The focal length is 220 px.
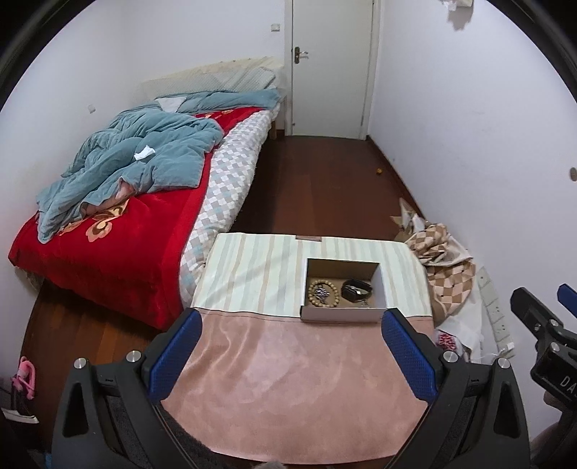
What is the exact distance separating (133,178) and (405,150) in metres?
1.771

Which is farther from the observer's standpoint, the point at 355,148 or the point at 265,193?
the point at 355,148

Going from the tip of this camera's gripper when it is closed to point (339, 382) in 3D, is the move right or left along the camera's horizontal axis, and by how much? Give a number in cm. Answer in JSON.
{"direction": "right", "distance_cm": 9.8}

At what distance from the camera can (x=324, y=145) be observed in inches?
84.11

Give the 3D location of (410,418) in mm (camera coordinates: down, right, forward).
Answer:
(357, 247, 300)

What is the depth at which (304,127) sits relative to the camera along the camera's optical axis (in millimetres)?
2235

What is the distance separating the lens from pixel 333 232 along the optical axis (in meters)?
1.288

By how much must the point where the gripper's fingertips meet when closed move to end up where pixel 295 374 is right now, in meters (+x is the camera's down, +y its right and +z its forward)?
(0.221, 0.010, 0.255)

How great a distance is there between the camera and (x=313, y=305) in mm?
489

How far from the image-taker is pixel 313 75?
1.762 metres

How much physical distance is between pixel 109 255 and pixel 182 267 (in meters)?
0.278

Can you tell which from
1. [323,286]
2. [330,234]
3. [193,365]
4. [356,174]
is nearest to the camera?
[193,365]

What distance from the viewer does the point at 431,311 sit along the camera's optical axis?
18.70 inches

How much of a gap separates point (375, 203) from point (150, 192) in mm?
1394

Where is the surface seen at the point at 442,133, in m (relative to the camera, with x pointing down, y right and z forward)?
(-0.657, 0.895, 0.950)

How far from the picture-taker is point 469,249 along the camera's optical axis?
2.733 ft

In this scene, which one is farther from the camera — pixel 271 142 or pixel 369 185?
pixel 271 142

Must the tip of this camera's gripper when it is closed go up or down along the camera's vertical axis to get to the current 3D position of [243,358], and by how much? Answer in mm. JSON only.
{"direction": "down", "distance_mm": 196}

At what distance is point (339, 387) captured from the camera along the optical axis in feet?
1.199

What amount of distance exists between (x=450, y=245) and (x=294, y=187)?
111.4cm

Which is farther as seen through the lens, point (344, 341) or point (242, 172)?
point (242, 172)

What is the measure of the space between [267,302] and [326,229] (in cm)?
88.0

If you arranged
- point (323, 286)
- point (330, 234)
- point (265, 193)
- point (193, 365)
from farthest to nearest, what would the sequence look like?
point (265, 193)
point (330, 234)
point (323, 286)
point (193, 365)

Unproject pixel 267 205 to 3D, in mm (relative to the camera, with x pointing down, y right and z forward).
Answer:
(-264, -150, 1444)

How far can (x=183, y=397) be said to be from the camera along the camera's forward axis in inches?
13.03

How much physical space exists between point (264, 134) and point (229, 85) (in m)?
1.059

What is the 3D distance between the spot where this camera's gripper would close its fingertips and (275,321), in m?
0.359
